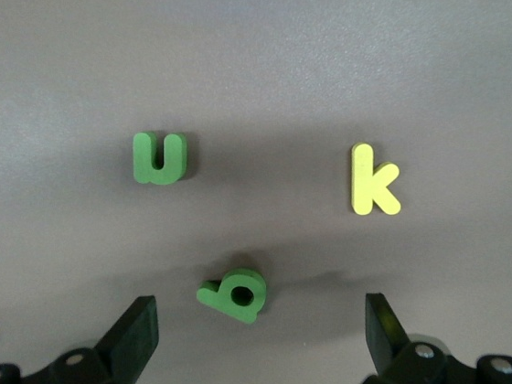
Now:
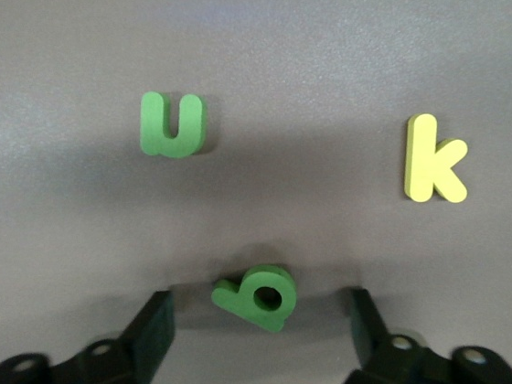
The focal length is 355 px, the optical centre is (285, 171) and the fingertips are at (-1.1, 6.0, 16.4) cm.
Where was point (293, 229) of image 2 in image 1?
[261, 238]
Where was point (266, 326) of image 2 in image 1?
[242, 318]
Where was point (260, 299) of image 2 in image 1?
[236, 296]
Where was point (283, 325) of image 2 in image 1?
[256, 316]
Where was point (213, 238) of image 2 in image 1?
[197, 247]
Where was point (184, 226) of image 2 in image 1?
[172, 238]
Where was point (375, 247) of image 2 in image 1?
[329, 251]
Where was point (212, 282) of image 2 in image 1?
[197, 283]
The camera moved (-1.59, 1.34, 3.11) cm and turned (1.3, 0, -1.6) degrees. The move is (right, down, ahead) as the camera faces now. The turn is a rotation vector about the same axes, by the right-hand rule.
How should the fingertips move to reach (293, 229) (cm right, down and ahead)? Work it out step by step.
Match in image 1: (261, 238)
Lens distortion: small
Without the rotation = (261, 238) rotated by (-1.3, 0, 1.6) degrees = (259, 246)
Disparity in x = 259 - 293 = -34 px
Pixels from centre = 259 - 285 = -26 px
Depth = (focal length × move right - pixels from centre × move ahead) / disparity = (355 × (-1.59) - (-26) × 3.11) / (-34) = (-564.45 - (-80.86)) / (-34) = -483.59 / (-34) = 14.2 cm
Right of the camera = (x - centre x) × depth / focal length = (293 - 285) × 14.2 / 355 = 0.3 cm
Down from the camera = (y - centre y) × depth / focal length = (229 - 171) × 14.2 / 355 = 2.3 cm
From the fingertips = (right, down, depth) - fingertips = (0.3, 2.3, 14.2) - (-1.1, 6.0, 16.4) = (1.4, -3.7, -2.2) cm
Would the fingertips close on that exact spot? no
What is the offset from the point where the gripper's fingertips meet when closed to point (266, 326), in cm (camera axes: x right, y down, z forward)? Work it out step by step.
Match in image 1: (242, 318)
Lens distortion: small
Without the rotation = (242, 318) rotated by (-1.3, 0, 1.6) degrees = (237, 326)
Disparity in x = 237 - 266 = -29 px
Pixels from centre = 237 - 285 = -48 px
Depth = (focal length × move right - pixels from centre × move ahead) / disparity = (355 × (-1.59) - (-48) × 3.11) / (-29) = (-564.45 - (-149.28)) / (-29) = -415.17 / (-29) = 14.3 cm
Right of the camera = (x - centre x) × depth / focal length = (266 - 285) × 14.3 / 355 = -0.8 cm
Down from the camera = (y - centre y) × depth / focal length = (326 - 171) × 14.3 / 355 = 6.2 cm
From the fingertips = (right, down, depth) - fingertips = (-0.8, 6.2, 14.3) - (-1.1, 6.0, 16.4) = (0.3, 0.2, -2.1) cm
Would the fingertips close on that exact spot? yes
